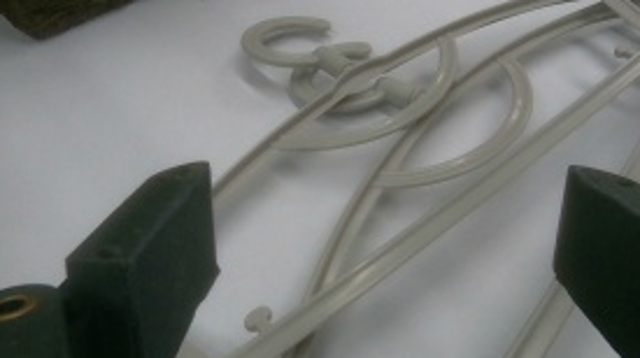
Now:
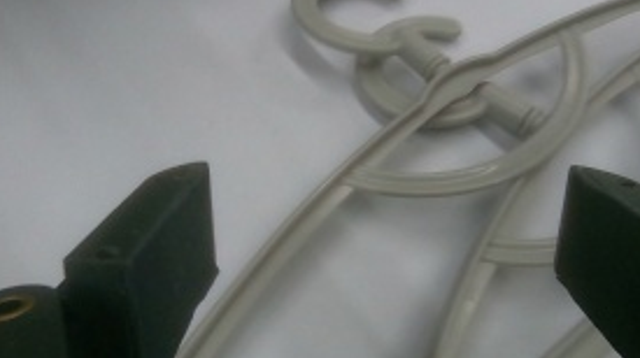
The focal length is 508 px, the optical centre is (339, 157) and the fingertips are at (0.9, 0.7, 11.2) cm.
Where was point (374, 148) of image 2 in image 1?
[295, 122]
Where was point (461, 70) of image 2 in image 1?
[362, 68]
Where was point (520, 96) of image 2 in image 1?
[408, 83]
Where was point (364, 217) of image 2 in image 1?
[291, 176]
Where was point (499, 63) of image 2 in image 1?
[391, 63]
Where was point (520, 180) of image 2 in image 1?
[400, 132]
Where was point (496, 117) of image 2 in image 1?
[392, 100]
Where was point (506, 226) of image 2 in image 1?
[394, 167]
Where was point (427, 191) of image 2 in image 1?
[331, 144]
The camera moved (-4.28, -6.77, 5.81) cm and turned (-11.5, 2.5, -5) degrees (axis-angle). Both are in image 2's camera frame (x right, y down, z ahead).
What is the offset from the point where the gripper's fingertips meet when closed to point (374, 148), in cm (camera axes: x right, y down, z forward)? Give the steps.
Same point in image 1: (295, 122)
Lens distortion: small
Corrected for the turn = (295, 122) rotated by (11.5, -2.5, 5) degrees = (278, 11)
Shift in y = 11 - 148 = -137 px
Pixels from centre = 11 - 157 = -146 px
Depth = (focal length * move down - pixels from centre * move ahead) / shift = (508 * (-6.77) - (-146) * 5.81) / (-137) = (-3439.16 - (-848.26)) / (-137) = -2590.9 / (-137) = 18.9 cm
Right of the camera = (x - centre x) * depth / focal length = (374 - 339) * 18.9 / 508 = 1.3 cm
Down from the camera = (y - centre y) * depth / focal length = (148 - 157) * 18.9 / 508 = -0.3 cm
Offset = (right, down, depth) - fingertips = (1.3, -0.3, 18.9) - (0.9, 0.7, 11.2) = (0.4, -1.0, 7.7) cm
Between the fingers? no
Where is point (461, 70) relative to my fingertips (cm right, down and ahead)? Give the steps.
Same point in image 1: (362, 68)
Lens distortion: small
Corrected for the turn = (362, 68) rotated by (11.5, -2.5, 5) degrees = (353, -41)
Shift in y = -41 - 70 = -111 px
Pixels from centre = -41 - 157 = -198 px
Depth = (focal length * move down - pixels from centre * move ahead) / shift = (508 * (-6.77) - (-198) * 5.81) / (-111) = (-3439.16 - (-1150.38)) / (-111) = -2288.78 / (-111) = 20.6 cm
Right of the camera = (x - centre x) * depth / focal length = (461 - 339) * 20.6 / 508 = 4.9 cm
Down from the camera = (y - centre y) * depth / focal length = (70 - 157) * 20.6 / 508 = -3.5 cm
Offset = (right, down, depth) - fingertips = (4.9, -3.5, 20.6) - (0.9, 0.7, 11.2) = (4.0, -4.2, 9.4) cm
Between the fingers? no
